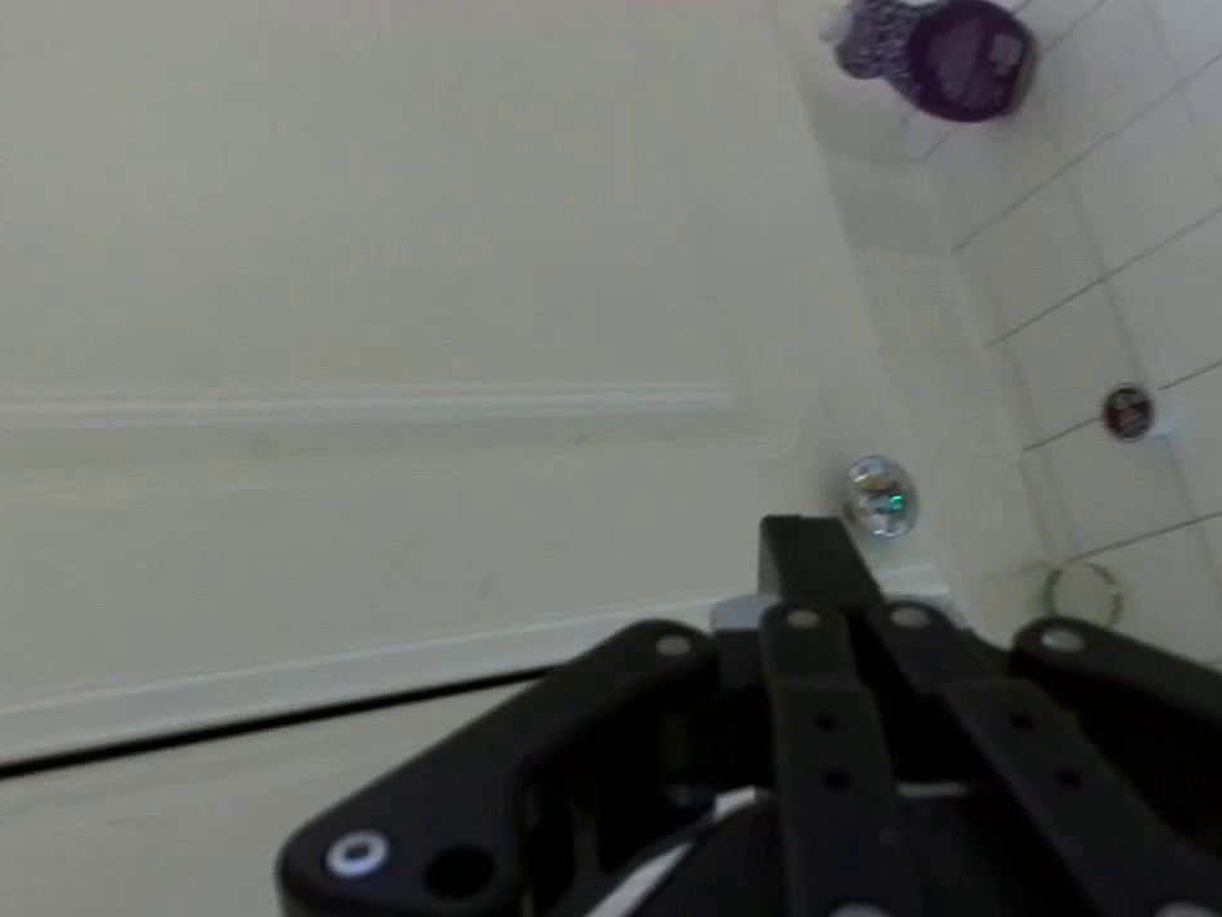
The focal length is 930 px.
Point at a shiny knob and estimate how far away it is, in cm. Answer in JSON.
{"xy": [878, 498], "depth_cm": 34.5}
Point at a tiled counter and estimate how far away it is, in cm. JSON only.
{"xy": [1195, 242], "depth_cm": 74.9}
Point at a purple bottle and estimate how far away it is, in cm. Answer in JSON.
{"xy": [965, 59], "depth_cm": 83.5}
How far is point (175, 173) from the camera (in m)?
0.272
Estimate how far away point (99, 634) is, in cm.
22.3
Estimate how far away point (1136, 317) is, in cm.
79.5
